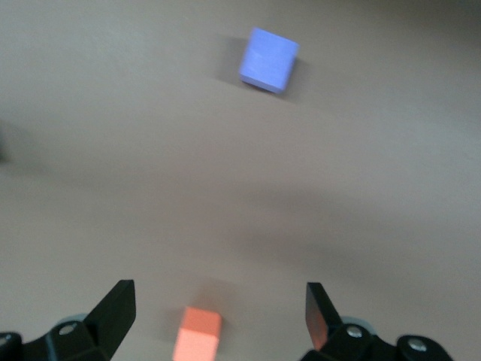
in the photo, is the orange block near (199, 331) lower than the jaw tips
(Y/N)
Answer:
Y
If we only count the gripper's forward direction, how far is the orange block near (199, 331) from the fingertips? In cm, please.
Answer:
Around 28.1 centimetres
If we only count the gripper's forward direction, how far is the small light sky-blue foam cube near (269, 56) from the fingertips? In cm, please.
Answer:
Around 23.1 centimetres
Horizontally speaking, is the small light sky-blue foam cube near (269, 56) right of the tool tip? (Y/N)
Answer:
Y
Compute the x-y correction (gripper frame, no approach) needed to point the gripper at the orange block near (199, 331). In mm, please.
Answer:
Left 56 millimetres, down 216 millimetres
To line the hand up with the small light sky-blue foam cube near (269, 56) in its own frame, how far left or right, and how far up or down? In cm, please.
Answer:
Right 4.8 centimetres, up 19.5 centimetres
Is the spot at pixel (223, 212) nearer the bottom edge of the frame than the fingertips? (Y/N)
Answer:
N
